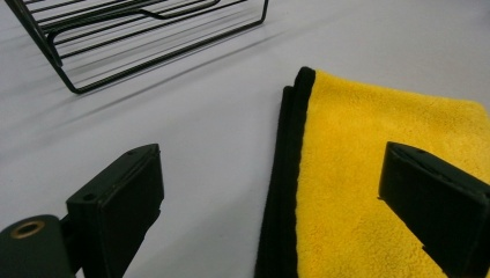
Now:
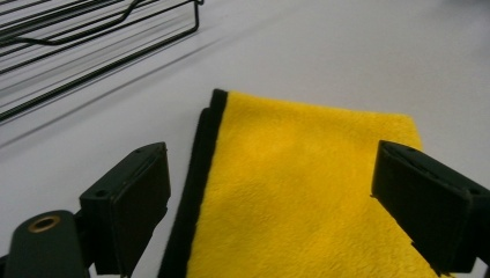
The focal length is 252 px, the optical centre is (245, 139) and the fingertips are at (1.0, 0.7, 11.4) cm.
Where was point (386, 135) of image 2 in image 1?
[458, 118]
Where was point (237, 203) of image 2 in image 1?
[329, 166]
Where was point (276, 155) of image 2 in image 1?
[358, 129]
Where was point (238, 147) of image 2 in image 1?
[323, 120]
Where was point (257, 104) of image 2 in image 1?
[338, 84]
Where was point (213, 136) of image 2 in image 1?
[304, 107]
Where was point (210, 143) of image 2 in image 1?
[302, 113]
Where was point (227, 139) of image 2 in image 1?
[314, 112]
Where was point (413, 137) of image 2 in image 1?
[485, 122]
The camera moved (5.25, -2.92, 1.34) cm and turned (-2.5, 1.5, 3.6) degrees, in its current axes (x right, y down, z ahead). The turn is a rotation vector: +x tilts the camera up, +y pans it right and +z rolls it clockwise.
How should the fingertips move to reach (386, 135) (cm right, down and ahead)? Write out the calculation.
Match in image 1: (458, 118)
Lens distortion: small
Without the rotation = (458, 118) rotated by (2.5, -1.5, -3.6) degrees = (446, 95)
Parallax in x = 446 − 386 = 60 px
Pixels from centre = 446 − 245 = 201 px
Depth = (focal length × move right − pixels from centre × move ahead) / parallax = (252 × 5.25 − 201 × 1.34) / 60 = (1323 − 269.34) / 60 = 1053.66 / 60 = 17.6 cm
Right of the camera = (x − centre x) × depth / focal length = (386 − 245) × 17.6 / 252 = 9.8 cm
Down from the camera = (y − centre y) × depth / focal length = (135 − 139) × 17.6 / 252 = -0.3 cm
From the fingertips = (right, down, depth) − fingertips = (9.8, -0.3, 17.6) − (1.0, 0.7, 11.4) = (8.8, -1.0, 6.2) cm
Would closing now pinch that exact spot? no
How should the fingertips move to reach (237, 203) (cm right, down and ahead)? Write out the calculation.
Match in image 1: (329, 166)
Lens distortion: small
Without the rotation = (329, 166) rotated by (2.5, -1.5, -3.6) degrees = (323, 150)
Parallax in x = 323 − 237 = 86 px
Pixels from centre = 323 − 245 = 78 px
Depth = (focal length × move right − pixels from centre × move ahead) / parallax = (252 × 5.25 − 78 × 1.34) / 86 = (1323 − 104.52) / 86 = 1218.48 / 86 = 14.2 cm
Right of the camera = (x − centre x) × depth / focal length = (237 − 245) × 14.2 / 252 = -0.5 cm
Down from the camera = (y − centre y) × depth / focal length = (203 − 139) × 14.2 / 252 = 3.6 cm
From the fingertips = (right, down, depth) − fingertips = (-0.5, 3.6, 14.2) − (1.0, 0.7, 11.4) = (-1.5, 2.9, 2.8) cm
Would closing now pinch that exact spot? no
